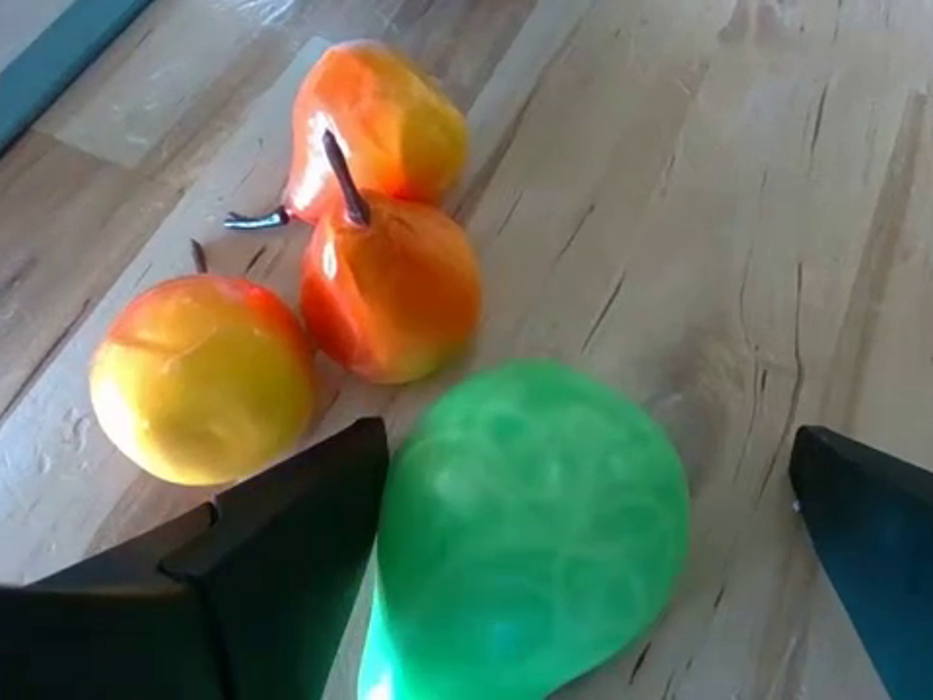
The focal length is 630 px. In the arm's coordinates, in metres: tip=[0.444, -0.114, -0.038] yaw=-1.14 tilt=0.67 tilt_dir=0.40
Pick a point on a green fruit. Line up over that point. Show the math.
Green fruit: pixel (523, 522)
Where the gripper would land: (589, 464)
Gap right in the picture ≈ -0.011 m
Gap up in the picture ≈ -0.010 m
Picture right, in the arm's axes = (cos(yaw), sin(yaw)) = (cos(-1.14), sin(-1.14)) = (0.418, -0.909)
Picture up, in the arm's axes = (-sin(yaw), cos(yaw)) = (0.909, 0.418)
Move = gap right · picture right + gap up · picture up = -0.011 · (0.418, -0.909) + (-0.010) · (0.909, 0.418) = (-0.014, 0.006) m
Target = tip + move = (0.444, -0.114) + (-0.014, 0.006) = (0.430, -0.108) m
Length of the move = √((-0.014)² + 0.006²) = 0.015 m
Lined up to begin with (within 0.02 m)? 0.015 < 0.02, so yes
